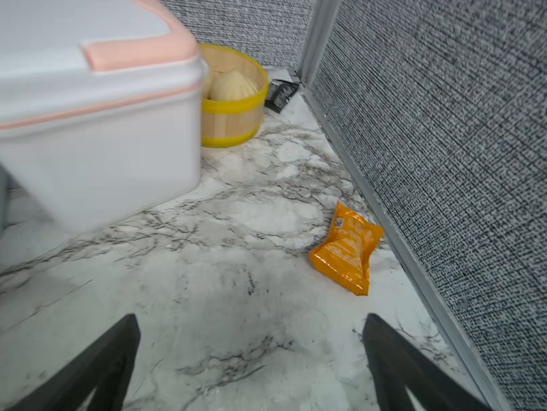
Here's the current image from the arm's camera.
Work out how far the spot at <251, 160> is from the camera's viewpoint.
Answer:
Roughly 33.3 centimeters
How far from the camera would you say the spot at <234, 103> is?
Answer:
Roughly 29.1 centimeters
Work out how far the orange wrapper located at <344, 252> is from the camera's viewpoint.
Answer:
Roughly 26.1 centimeters
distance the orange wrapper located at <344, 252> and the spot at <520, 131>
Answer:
Roughly 21.2 centimeters
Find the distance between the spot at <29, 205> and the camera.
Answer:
Roughly 21.6 centimeters
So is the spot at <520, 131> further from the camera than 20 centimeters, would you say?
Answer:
Yes
